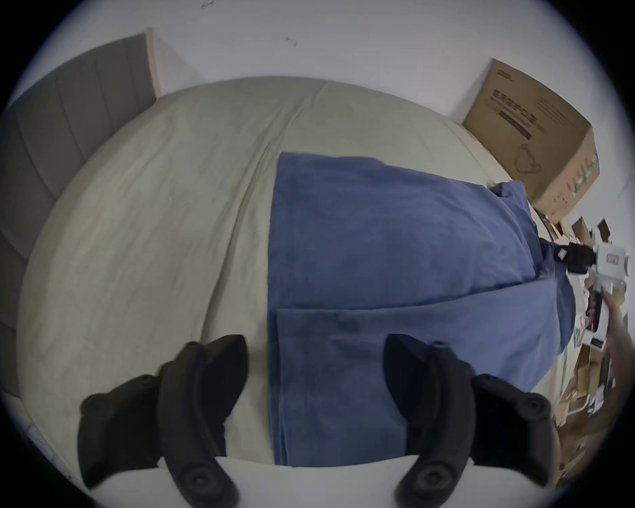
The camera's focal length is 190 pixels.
> Need depth of the spot at pixel (347, 164) from the camera. Report lengths in centimetres.
22.9 cm
> In three-dimensional space, how far apart are the spot at pixel (284, 224) and the spot at pixel (334, 260) in centimetres?
5.6 cm
> Say how far the spot at pixel (200, 198) is from the spot at pixel (159, 240). Report lengths in centimetres.
6.2 cm
